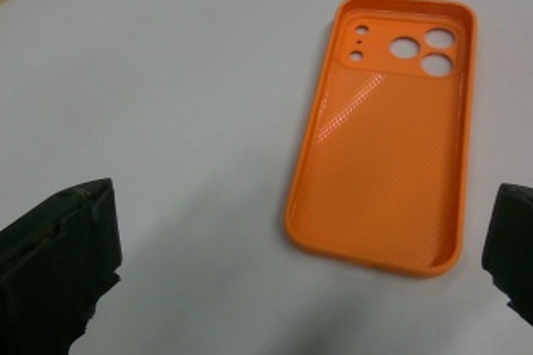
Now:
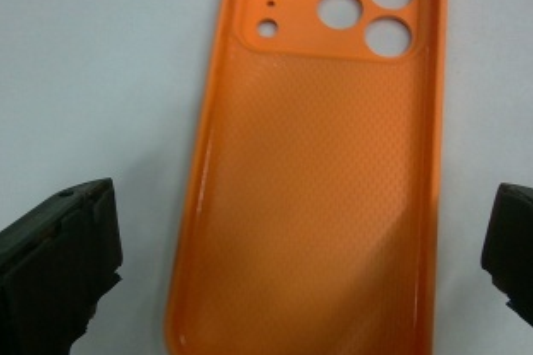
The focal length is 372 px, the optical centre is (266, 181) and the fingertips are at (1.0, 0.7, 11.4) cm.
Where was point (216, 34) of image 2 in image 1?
[324, 58]
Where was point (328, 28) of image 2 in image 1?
[397, 58]
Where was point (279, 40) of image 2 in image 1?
[364, 62]
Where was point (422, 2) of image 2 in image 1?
[460, 44]
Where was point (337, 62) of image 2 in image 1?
[401, 77]
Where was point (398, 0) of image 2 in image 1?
[444, 44]
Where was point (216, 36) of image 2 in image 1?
[324, 59]
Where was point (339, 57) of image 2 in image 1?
[402, 73]
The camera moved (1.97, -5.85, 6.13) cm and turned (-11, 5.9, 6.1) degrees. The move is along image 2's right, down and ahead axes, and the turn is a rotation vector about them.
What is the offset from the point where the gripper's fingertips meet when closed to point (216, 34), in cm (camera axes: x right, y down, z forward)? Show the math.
Same point in image 1: (324, 58)
Lens distortion: small
Corrected for the turn = (324, 58) rotated by (11, -5.9, -6.1) degrees = (270, -30)
Disparity in y = -30 − 34 = -64 px
Pixels from centre = -30 − 181 = -211 px
Depth = (focal length × move down − pixels from centre × move ahead) / disparity = (372 × (-5.85) − (-211) × 6.13) / (-64) = (-2176.2 − (-1293.43)) / (-64) = -882.77 / (-64) = 13.8 cm
Right of the camera = (x − centre x) × depth / focal length = (216 − 266) × 13.8 / 372 = -1.9 cm
Down from the camera = (y − centre y) × depth / focal length = (34 − 181) × 13.8 / 372 = -5.5 cm
From the fingertips = (right, down, depth) − fingertips = (-1.9, -5.5, 13.8) − (1.0, 0.7, 11.4) = (-2.9, -6.2, 2.4) cm
Is that point where the fingertips would close? no
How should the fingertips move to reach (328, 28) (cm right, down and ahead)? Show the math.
Same point in image 1: (397, 58)
Lens distortion: small
Corrected for the turn = (397, 58) rotated by (11, -5.9, -6.1) degrees = (347, -35)
Disparity in y = -35 − 28 = -63 px
Pixels from centre = -35 − 181 = -216 px
Depth = (focal length × move down − pixels from centre × move ahead) / disparity = (372 × (-5.85) − (-216) × 6.13) / (-63) = (-2176.2 − (-1324.08)) / (-63) = -852.12 / (-63) = 13.5 cm
Right of the camera = (x − centre x) × depth / focal length = (328 − 266) × 13.5 / 372 = 2.2 cm
Down from the camera = (y − centre y) × depth / focal length = (28 − 181) × 13.5 / 372 = -5.6 cm
From the fingertips = (right, down, depth) − fingertips = (2.2, -5.6, 13.5) − (1.0, 0.7, 11.4) = (1.2, -6.3, 2.1) cm
Is that point where the fingertips would close? no
